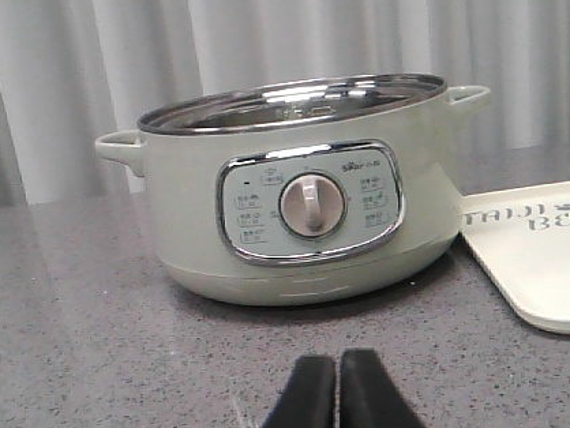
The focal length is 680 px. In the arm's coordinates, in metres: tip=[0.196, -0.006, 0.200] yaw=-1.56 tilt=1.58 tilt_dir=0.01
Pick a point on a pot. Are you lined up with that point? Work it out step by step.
Pot: at (310, 191)
Spot straight below the gripper: below the image
Gap right in the image ≈ -0.015 m
Gap up in the image ≈ 0.283 m
Image right, in the arm's axes = (cos(yaw), sin(yaw)) = (cos(-1.56), sin(-1.56)) = (0.011, -1.000)
Image up, in the arm's axes = (-sin(yaw), cos(yaw)) = (1.000, 0.011)
Move = gap right × image right + gap up × image up = -0.015 × (0.011, -1.000) + 0.283 × (1.000, 0.011) = (0.283, 0.018) m
Goal = tip + move = (0.196, -0.006) + (0.283, 0.018) = (0.479, 0.012) m
Distance to move = √(0.283² + 0.018²) = 0.284 m
Lined up (within 0.02 m)? 0.284 ≥ 0.02, so no
